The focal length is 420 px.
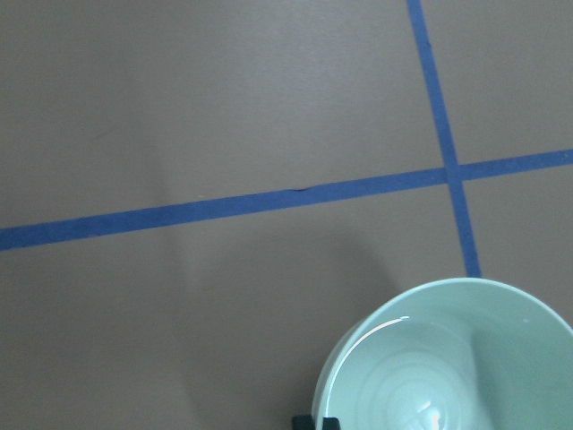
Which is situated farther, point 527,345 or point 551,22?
point 551,22

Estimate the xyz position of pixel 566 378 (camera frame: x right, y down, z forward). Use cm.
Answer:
(12.4, 7.1, 18.2)

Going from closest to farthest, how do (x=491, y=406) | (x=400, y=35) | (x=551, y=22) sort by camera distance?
1. (x=491, y=406)
2. (x=400, y=35)
3. (x=551, y=22)

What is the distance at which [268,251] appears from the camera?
21.5 centimetres

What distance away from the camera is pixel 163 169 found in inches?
8.19

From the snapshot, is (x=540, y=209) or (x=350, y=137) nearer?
(x=350, y=137)

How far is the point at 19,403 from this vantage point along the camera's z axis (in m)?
0.180

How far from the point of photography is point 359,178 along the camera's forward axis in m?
0.233

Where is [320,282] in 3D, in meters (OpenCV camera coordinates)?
(0.018, 0.035, 0.220)

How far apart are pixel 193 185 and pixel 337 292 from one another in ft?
0.306

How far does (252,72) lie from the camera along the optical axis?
22.6 cm

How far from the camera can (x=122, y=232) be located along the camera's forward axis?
200 mm

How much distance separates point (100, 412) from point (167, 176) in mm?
114

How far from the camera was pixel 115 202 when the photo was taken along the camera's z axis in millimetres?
201

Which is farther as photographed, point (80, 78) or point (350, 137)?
point (350, 137)

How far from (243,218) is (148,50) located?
9.9 centimetres

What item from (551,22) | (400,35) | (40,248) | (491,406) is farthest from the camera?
(551,22)

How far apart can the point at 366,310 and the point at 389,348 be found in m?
0.023

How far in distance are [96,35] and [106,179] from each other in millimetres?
74

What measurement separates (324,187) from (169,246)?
0.087 metres

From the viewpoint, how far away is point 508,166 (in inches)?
10.19

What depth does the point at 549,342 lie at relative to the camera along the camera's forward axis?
184mm

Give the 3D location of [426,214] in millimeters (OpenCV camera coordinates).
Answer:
(81, -1, 240)
